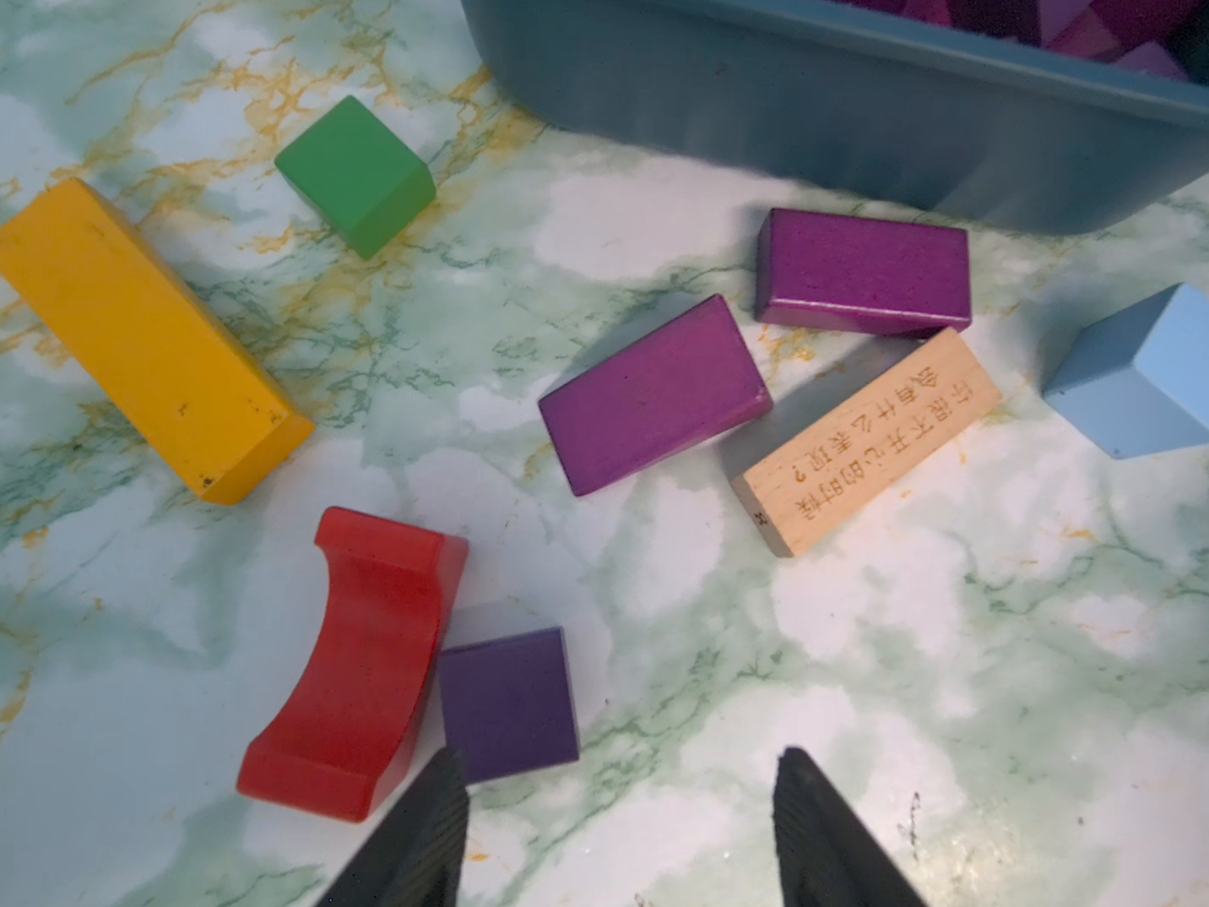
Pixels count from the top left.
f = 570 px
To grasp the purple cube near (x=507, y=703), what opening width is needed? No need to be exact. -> 3 centimetres.
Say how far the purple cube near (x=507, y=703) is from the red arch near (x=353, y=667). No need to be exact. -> 4 centimetres.
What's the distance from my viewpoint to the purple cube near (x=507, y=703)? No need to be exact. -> 14 centimetres.
